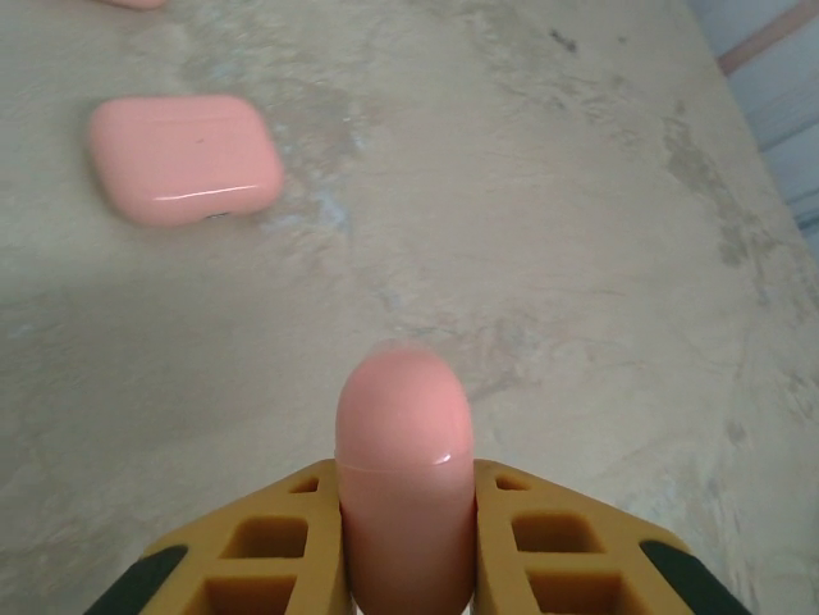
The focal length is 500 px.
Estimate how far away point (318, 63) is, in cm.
23.6
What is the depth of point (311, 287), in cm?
19.6
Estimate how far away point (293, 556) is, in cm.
7.2
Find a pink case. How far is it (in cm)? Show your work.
Location: (177, 159)
Endpoints: (95, 163), (278, 157)
Size in the image = √((278 - 95)² + (163 - 157)²) = 183 px
Actual size ≈ 5.9 cm
Depth = focal length × actual size / size in the image = 500 × 5.9 / 183 = 16.1 cm
